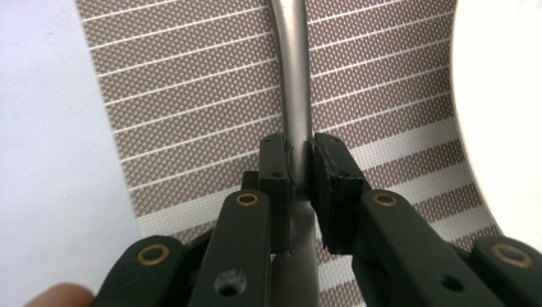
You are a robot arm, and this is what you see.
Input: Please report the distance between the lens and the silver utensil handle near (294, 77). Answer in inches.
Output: Looks like 3.8 inches.
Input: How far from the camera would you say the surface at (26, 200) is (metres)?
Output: The depth is 0.113 metres.
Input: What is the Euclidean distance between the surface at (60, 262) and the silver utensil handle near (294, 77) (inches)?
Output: About 4.7 inches apart.
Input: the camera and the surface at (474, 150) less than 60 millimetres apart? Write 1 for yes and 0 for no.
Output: 0
